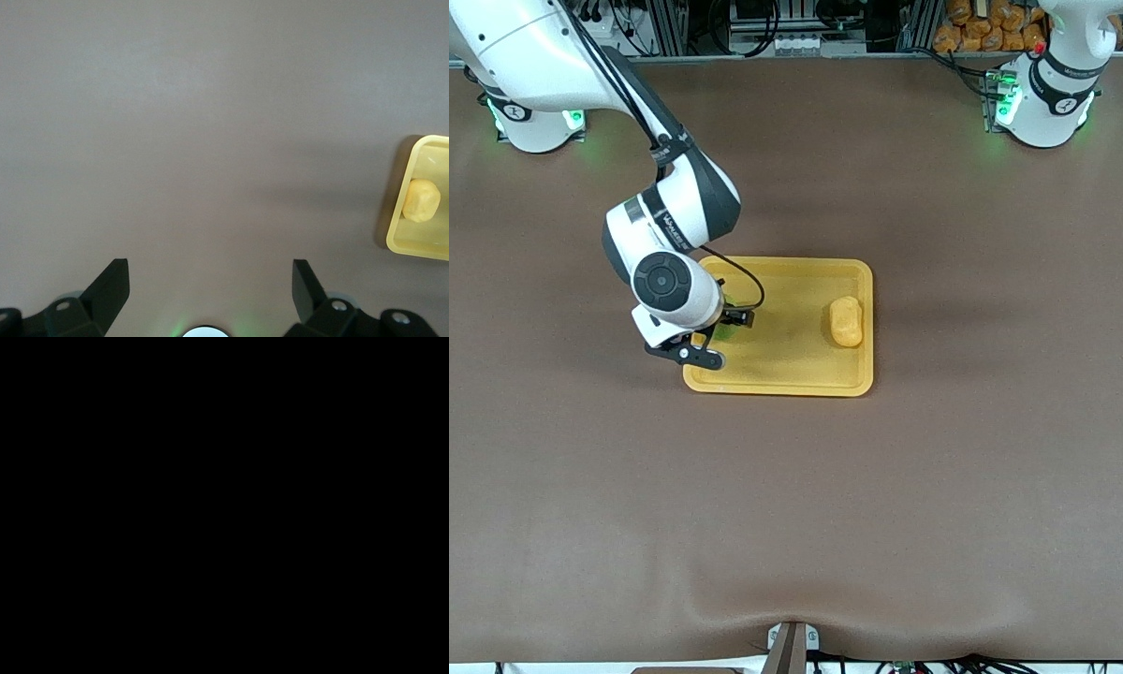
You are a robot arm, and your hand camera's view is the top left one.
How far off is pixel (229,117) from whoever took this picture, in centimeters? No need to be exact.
Roughly 59cm
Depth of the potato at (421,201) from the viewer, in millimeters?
Roughly 562mm
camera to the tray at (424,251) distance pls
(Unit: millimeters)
Roughly 611mm
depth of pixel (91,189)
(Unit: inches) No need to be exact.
Roughly 25in
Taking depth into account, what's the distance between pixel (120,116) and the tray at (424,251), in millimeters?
Roughly 735mm
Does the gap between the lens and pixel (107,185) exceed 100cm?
No
